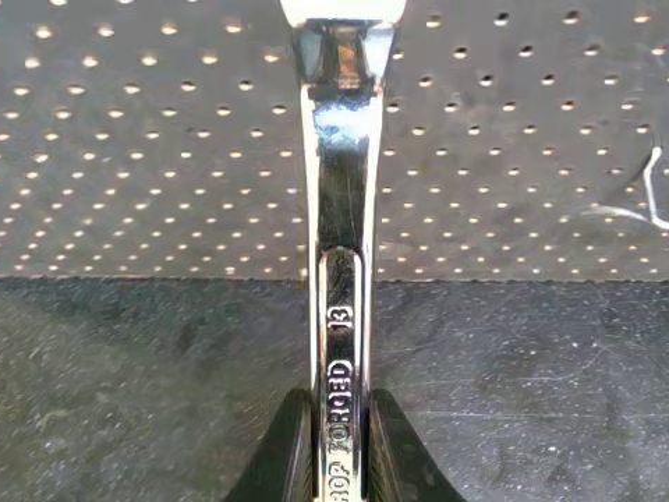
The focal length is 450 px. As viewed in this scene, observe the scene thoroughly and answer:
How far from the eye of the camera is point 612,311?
30.0cm

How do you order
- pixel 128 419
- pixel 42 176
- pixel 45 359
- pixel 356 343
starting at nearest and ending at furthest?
pixel 356 343 → pixel 42 176 → pixel 128 419 → pixel 45 359

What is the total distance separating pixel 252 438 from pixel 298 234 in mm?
126

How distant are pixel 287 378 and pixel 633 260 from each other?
0.234m

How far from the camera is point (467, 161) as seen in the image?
228 millimetres

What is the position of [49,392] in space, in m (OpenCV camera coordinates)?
(-0.184, 0.091, 0.287)

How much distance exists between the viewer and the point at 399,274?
311mm

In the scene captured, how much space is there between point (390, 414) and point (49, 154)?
0.232 meters

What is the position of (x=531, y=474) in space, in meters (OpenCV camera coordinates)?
(0.111, 0.126, 0.254)

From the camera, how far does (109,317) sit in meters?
0.312

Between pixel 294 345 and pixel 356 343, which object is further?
pixel 294 345

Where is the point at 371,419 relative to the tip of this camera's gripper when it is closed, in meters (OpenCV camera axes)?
(0.008, -0.006, -0.015)

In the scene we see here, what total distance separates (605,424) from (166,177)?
0.288 m

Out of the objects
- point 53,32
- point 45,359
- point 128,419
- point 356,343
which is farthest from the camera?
point 45,359

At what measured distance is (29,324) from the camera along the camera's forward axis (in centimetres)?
31.2

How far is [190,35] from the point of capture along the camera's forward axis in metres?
0.179

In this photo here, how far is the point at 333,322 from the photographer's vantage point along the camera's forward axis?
0.268ft

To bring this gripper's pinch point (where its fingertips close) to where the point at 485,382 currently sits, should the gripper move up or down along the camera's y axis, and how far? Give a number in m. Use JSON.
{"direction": "down", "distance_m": 0.046}

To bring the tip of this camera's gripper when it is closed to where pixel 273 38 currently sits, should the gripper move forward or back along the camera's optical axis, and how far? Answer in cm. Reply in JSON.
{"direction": "forward", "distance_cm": 8.3}

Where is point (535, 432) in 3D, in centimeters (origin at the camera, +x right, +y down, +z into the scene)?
(11.8, 10.7, 26.5)

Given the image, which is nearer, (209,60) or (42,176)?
(209,60)

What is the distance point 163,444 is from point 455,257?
214 mm

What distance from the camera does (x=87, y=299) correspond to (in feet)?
1.050

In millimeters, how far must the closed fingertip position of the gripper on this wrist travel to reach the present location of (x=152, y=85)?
168

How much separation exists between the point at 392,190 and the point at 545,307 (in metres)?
0.143

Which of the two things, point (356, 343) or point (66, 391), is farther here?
point (66, 391)

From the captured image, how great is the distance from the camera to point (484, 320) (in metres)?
0.301
